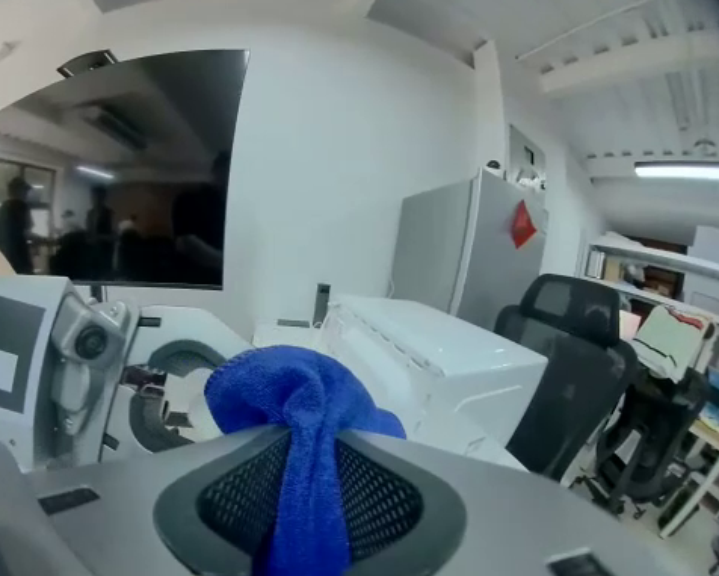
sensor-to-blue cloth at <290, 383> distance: 102 millimetres
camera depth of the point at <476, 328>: 514 millimetres
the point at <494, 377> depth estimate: 297 millimetres
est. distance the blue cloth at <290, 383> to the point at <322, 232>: 1088 millimetres
